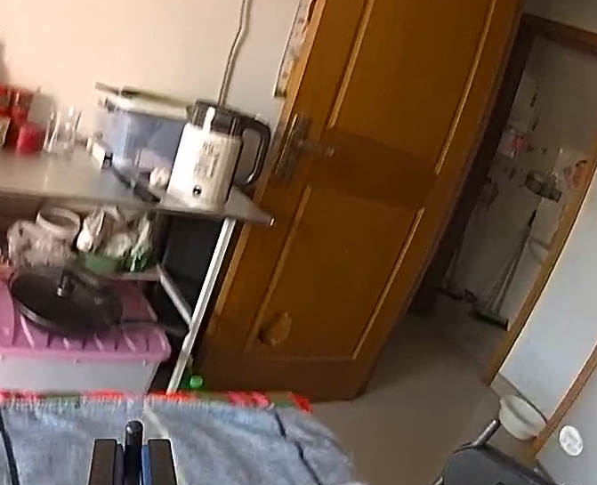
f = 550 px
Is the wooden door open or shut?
The wooden door is open.
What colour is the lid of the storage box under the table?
The storage box's lid is pink.
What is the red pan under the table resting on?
The pan is black, not red; it's on a plastic storage box.
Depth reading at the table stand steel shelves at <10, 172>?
1.11 metres
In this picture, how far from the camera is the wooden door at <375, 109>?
1.58 metres
